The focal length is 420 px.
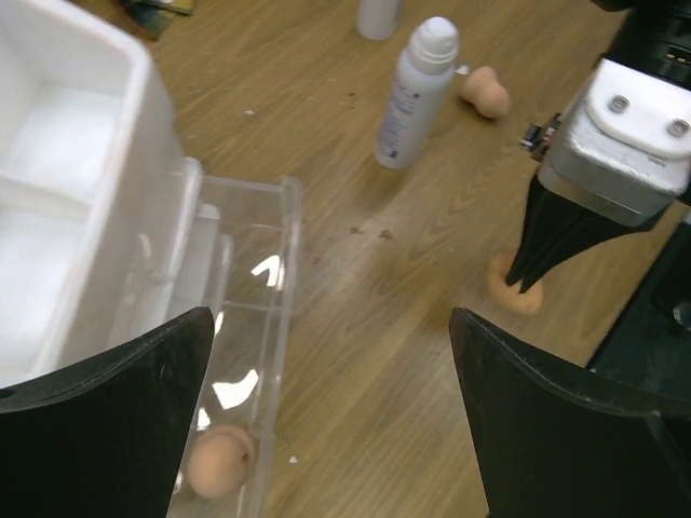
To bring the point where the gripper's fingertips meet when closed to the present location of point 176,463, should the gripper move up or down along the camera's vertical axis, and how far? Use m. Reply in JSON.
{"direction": "down", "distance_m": 0.038}

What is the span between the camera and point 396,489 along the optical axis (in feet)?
1.12

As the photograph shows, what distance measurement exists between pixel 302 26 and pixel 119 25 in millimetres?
195

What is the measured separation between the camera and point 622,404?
6.6 centimetres

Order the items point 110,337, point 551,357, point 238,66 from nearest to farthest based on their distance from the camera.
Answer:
1. point 551,357
2. point 110,337
3. point 238,66

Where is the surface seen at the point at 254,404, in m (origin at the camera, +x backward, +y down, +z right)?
(-0.347, 0.115, -0.077)

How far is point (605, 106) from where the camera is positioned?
0.463 feet

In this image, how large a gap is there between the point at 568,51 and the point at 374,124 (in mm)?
269

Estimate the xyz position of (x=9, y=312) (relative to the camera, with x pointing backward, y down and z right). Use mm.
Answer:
(-159, 18, -129)

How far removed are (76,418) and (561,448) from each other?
0.09 meters

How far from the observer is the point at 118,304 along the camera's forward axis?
199mm

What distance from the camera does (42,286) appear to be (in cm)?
16.4

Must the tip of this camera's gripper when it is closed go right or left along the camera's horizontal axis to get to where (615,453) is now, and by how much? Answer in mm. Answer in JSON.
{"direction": "right", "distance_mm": 44}

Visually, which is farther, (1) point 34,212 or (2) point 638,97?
(1) point 34,212

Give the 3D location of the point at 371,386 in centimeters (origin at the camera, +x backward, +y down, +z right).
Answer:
(-36.2, 10.5, 2.0)

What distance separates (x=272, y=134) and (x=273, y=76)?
72 millimetres

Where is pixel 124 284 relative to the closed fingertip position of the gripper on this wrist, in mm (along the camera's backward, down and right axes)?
(-54, -9, -102)

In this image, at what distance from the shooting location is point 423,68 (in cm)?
30.3

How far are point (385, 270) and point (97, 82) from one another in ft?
0.89

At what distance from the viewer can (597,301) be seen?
1.342ft

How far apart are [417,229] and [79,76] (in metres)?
0.30

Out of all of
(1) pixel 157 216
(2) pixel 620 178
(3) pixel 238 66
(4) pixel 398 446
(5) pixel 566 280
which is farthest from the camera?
(3) pixel 238 66

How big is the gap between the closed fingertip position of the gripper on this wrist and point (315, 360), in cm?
22.5

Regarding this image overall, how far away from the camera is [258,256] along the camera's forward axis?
1.262 ft

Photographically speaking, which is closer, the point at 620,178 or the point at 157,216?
the point at 620,178

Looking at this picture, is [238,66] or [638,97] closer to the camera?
[638,97]

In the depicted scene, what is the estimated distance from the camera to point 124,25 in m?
0.45
